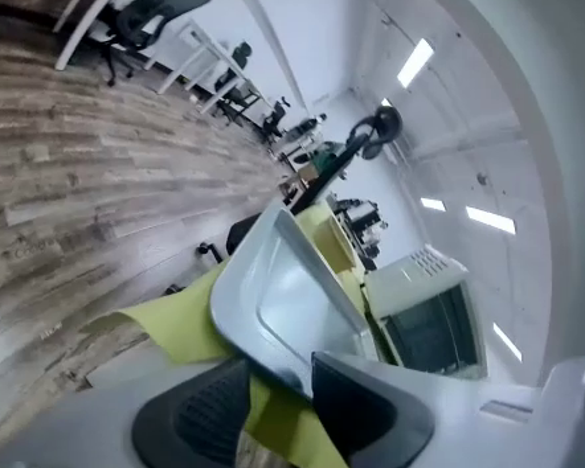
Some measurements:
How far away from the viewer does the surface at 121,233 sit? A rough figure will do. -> I'd estimate 76cm.
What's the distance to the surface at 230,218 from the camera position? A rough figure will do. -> It's 174cm away.
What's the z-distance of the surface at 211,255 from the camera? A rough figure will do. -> Around 126cm.
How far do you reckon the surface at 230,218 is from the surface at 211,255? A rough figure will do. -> Roughly 55cm.
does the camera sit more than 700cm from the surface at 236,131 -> No
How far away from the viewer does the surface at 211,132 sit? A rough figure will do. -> The surface at 211,132 sits about 233cm away.
